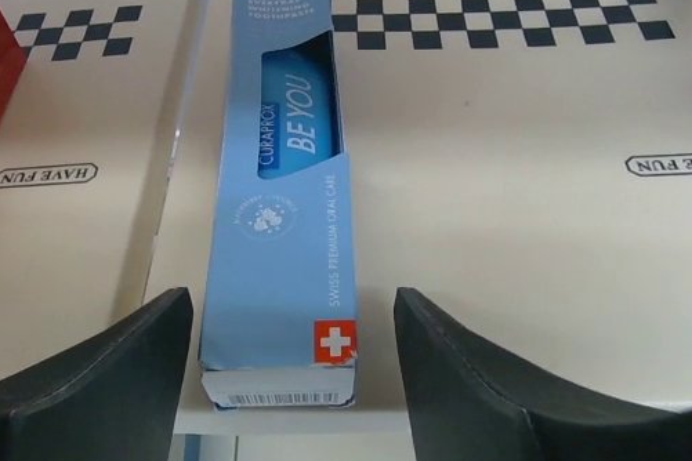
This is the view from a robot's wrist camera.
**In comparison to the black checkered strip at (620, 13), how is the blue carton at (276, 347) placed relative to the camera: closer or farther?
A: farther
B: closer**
B

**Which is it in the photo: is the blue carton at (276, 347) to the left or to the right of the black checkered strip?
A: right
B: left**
B

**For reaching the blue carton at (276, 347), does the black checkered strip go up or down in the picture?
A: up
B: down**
B

